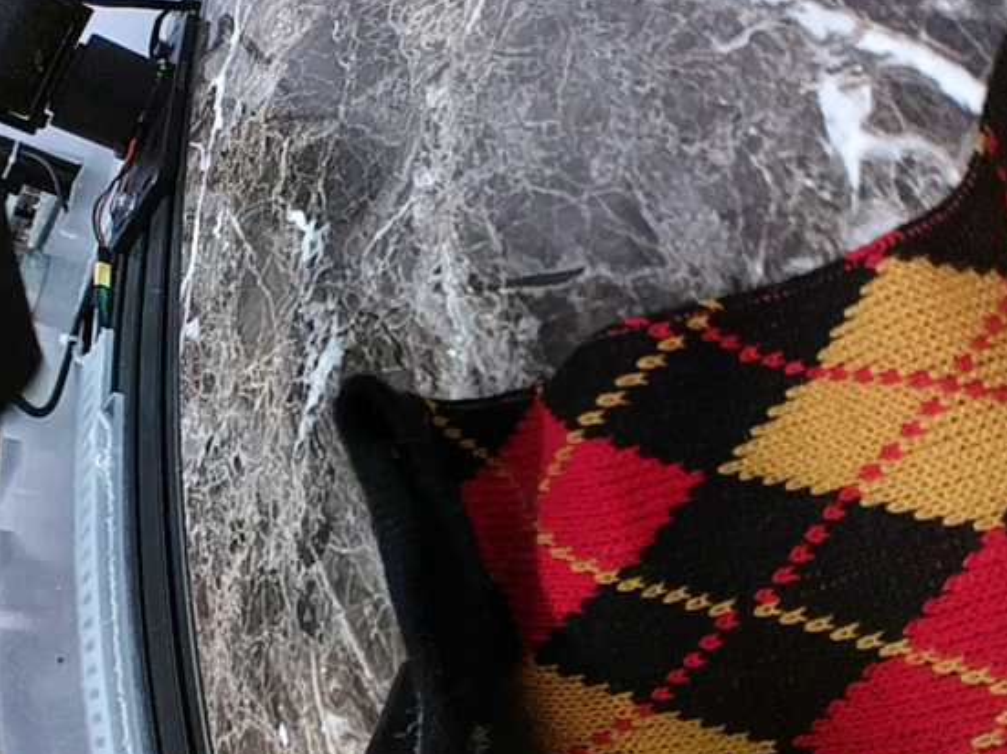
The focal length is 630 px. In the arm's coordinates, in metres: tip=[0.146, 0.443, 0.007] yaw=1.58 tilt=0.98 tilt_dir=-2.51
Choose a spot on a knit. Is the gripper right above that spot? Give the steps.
Knit: at (759, 526)
Where the gripper would land: (473, 683)
Gap right in the picture ≈ 0.050 m
Gap up in the picture ≈ 0.025 m
Picture right, in the arm's axes = (cos(yaw), sin(yaw)) = (cos(1.58), sin(1.58)) = (-0.009, 1.000)
Picture up, in the arm's axes = (-sin(yaw), cos(yaw)) = (-1.000, -0.009)
Move = gap right · picture right + gap up · picture up = 0.050 · (-0.009, 1.000) + 0.025 · (-1.000, -0.009) = (-0.025, 0.050) m
Target = tip + move = (0.146, 0.443) + (-0.025, 0.050) = (0.121, 0.493) m
Distance to move = √((-0.025)² + 0.050²) = 0.056 m
Lined up (within 0.02 m)? 0.056 ≥ 0.02, so no
